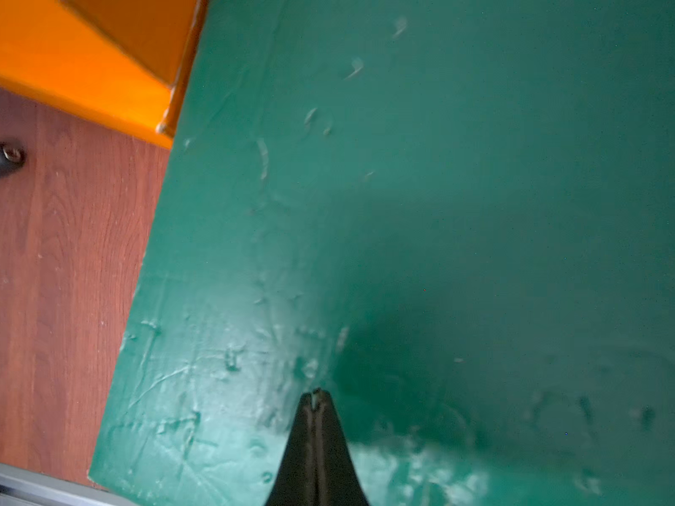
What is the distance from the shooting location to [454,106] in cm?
11.8

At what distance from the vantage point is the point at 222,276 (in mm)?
123

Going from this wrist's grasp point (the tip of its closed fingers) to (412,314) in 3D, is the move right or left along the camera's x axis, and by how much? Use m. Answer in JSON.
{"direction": "right", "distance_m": 0.035}

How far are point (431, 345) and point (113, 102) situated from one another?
19.4 cm

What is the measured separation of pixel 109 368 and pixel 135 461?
0.143 meters

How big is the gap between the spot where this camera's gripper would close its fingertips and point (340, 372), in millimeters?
23

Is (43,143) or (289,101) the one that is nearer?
(289,101)

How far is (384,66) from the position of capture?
12.1cm

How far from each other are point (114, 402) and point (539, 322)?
0.184 metres

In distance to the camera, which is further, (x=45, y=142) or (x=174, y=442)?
(x=45, y=142)

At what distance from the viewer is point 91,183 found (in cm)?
22.9

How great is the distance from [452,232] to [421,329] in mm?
38

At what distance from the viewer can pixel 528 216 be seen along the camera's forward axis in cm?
11.3

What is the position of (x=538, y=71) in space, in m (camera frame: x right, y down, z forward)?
(0.079, -0.067, 0.116)

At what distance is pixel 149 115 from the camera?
14.7cm

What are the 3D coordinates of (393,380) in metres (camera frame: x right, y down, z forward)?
(0.022, 0.047, 0.115)

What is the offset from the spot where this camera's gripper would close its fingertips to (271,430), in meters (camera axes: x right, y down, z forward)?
(-0.022, 0.020, 0.022)

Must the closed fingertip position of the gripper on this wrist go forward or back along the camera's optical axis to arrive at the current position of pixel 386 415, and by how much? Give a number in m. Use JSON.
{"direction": "forward", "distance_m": 0.019}

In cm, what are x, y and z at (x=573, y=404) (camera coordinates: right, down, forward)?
(8.6, 5.1, 10.9)

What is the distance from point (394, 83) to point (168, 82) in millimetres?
109

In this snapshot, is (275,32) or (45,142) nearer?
(275,32)

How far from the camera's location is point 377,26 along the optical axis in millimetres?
122

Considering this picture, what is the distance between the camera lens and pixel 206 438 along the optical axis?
120mm

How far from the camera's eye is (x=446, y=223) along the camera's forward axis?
0.380ft

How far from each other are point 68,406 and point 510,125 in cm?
36.3
